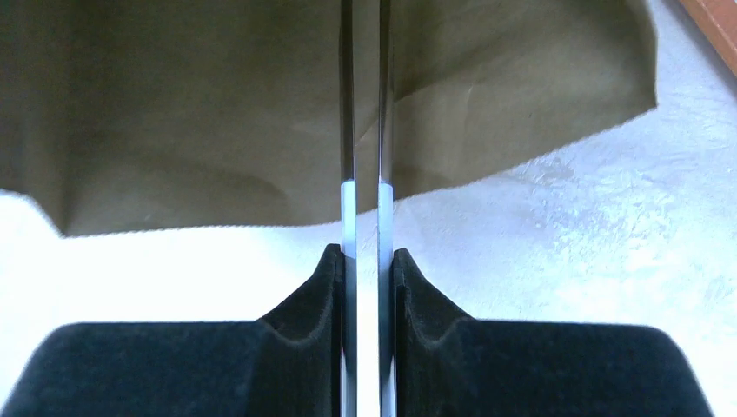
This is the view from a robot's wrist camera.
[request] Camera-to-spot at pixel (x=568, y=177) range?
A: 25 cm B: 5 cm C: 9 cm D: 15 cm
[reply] A
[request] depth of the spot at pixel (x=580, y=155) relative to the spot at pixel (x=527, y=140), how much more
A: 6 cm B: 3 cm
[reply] A
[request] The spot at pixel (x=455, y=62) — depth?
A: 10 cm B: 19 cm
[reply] B
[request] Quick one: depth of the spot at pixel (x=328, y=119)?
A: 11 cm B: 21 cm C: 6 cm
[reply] B
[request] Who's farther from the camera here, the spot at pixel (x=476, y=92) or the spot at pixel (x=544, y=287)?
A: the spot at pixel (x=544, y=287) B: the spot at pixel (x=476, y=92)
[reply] A
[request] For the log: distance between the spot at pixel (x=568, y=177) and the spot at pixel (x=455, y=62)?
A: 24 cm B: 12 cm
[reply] B
